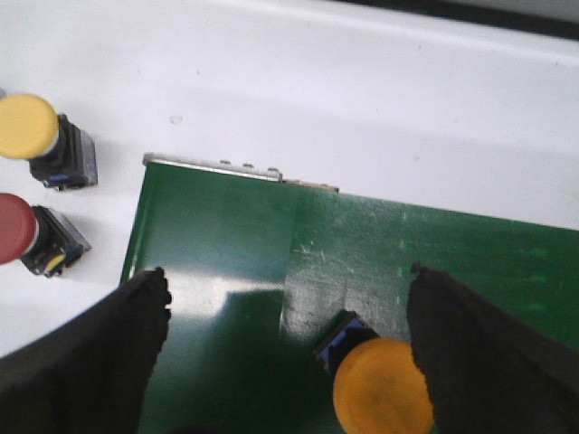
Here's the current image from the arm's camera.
| the point at (522, 135)-the point at (256, 253) closer to camera | the point at (256, 253) |
| distance between the point at (546, 284) and the point at (278, 316) | 0.145 m |
| depth at the point at (278, 316) | 0.233 m |
| the point at (489, 279) range from camera | 0.240 m |
| depth to the point at (152, 412) | 0.221 m |
| the point at (174, 43) camera distance | 0.341 m |
| the point at (546, 284) distance from lens | 0.240 m |
